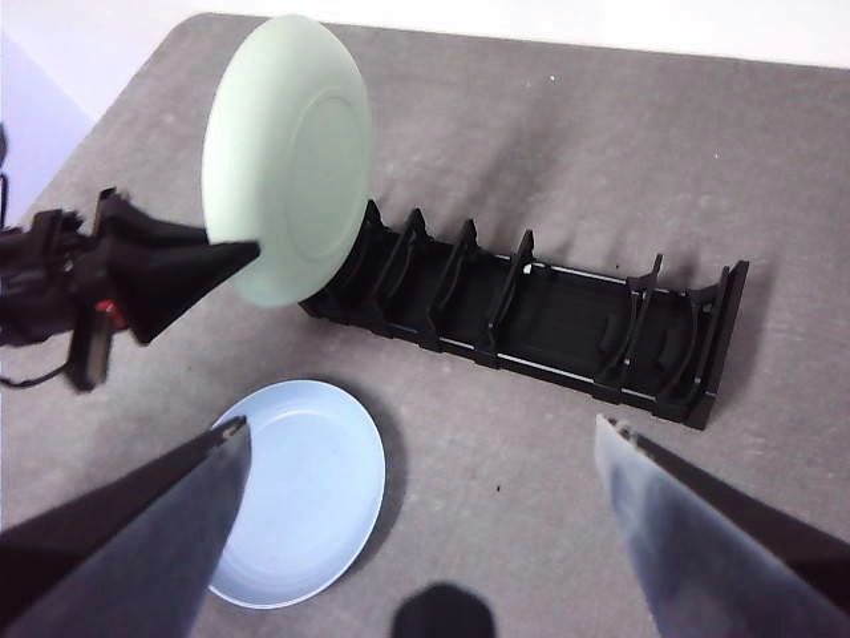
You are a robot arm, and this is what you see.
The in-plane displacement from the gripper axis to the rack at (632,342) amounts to 6.2 in right and 4.7 in down.
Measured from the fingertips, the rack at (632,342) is 14.9 in away.
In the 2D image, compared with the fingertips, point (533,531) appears lower.
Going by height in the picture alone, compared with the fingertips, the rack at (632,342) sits higher.
